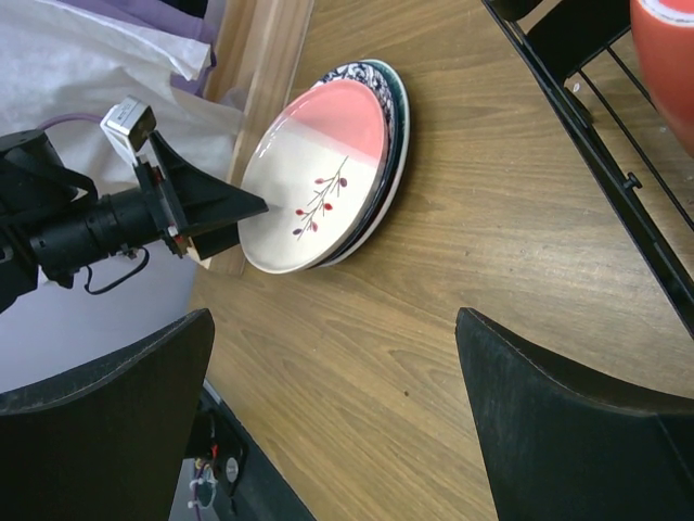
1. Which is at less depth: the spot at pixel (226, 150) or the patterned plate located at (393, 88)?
the patterned plate located at (393, 88)
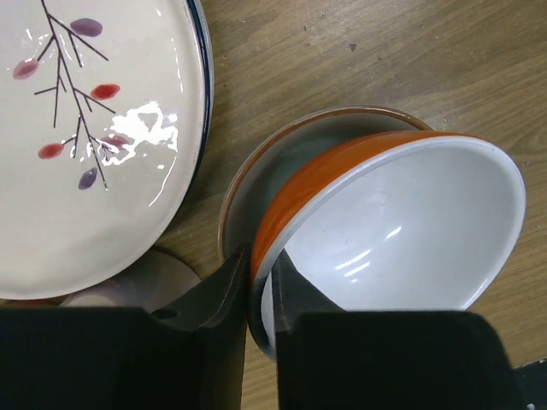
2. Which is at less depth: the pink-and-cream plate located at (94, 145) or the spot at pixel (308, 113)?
the pink-and-cream plate located at (94, 145)
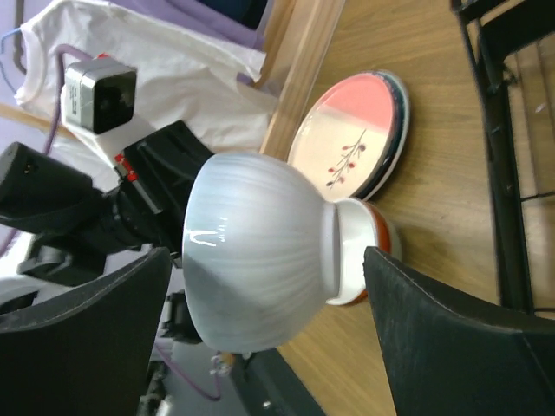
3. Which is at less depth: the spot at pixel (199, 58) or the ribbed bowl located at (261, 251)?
the ribbed bowl located at (261, 251)
